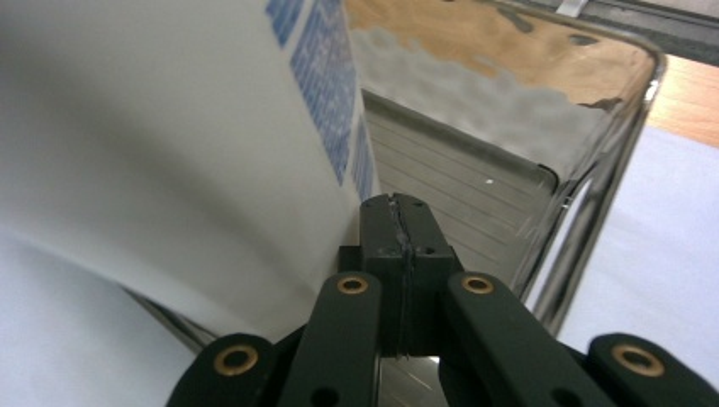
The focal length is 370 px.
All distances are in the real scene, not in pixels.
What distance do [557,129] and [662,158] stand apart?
67mm

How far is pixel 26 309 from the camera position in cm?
17.1

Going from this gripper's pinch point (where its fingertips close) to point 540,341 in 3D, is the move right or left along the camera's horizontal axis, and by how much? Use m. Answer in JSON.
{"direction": "right", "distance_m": 0.019}

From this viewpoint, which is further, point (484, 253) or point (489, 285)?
point (484, 253)

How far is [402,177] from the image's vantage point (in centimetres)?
19.0

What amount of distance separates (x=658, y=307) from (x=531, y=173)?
0.08 metres

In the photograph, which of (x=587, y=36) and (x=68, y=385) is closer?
(x=587, y=36)

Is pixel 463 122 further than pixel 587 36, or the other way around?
pixel 463 122

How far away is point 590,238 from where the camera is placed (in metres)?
0.09

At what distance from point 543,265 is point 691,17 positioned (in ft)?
5.12

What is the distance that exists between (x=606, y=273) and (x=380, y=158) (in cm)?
11.7

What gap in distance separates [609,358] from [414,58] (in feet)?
0.52

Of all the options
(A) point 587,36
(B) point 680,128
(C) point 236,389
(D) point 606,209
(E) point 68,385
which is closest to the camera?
(C) point 236,389

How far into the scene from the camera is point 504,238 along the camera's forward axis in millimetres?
170

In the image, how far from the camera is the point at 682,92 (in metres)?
0.23

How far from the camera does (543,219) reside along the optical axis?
0.17 m

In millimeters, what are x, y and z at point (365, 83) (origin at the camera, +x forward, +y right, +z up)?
(218, 4, 71)

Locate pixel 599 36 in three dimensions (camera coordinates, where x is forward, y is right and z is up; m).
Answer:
(0.129, 0.085, 0.059)

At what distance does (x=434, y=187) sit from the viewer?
0.19 meters

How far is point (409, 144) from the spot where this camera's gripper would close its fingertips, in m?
0.10

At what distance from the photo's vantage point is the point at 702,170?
7.08 inches

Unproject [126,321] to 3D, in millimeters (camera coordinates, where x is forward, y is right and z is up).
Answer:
(164, -104, -53)

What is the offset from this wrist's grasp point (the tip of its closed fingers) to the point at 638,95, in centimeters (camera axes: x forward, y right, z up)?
(0.6, 8.1, 4.1)

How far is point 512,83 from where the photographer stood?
162 mm

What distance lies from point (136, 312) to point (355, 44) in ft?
0.56

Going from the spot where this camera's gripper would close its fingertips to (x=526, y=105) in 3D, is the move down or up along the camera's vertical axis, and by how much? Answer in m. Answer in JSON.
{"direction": "up", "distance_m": 0.051}

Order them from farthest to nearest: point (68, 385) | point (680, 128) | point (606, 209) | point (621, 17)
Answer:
1. point (621, 17)
2. point (680, 128)
3. point (68, 385)
4. point (606, 209)
